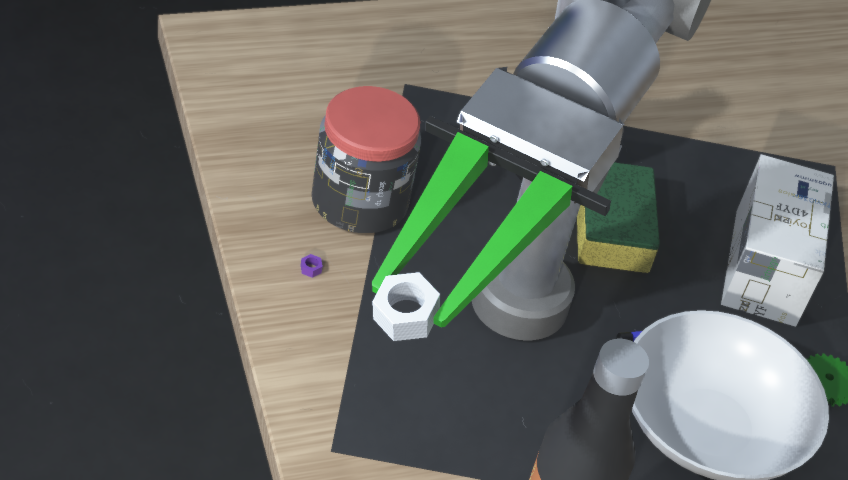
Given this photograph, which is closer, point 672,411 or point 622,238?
point 672,411

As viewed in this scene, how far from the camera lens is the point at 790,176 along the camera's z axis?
4.195 ft

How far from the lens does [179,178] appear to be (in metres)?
2.532

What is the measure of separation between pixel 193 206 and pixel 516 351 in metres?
1.379

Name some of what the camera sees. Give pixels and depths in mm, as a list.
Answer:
- nut (406,322): 815 mm
- bowl (728,397): 1192 mm

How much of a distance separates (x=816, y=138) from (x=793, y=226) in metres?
0.220

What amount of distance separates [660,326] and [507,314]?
120mm

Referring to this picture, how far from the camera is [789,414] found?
1.173 metres

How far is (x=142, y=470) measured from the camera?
213.5cm

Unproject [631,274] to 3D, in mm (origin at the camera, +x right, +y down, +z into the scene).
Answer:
(174, 29, 1274)

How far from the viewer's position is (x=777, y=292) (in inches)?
48.72

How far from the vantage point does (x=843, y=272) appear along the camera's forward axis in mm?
1312

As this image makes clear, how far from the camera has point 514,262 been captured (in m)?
1.171

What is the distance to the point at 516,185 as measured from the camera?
132.7cm

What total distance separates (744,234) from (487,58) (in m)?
0.327

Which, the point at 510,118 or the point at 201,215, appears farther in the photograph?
the point at 201,215

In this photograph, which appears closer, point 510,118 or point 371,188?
point 510,118

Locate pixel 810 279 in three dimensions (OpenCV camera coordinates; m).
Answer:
(0.310, 0.032, 1.218)
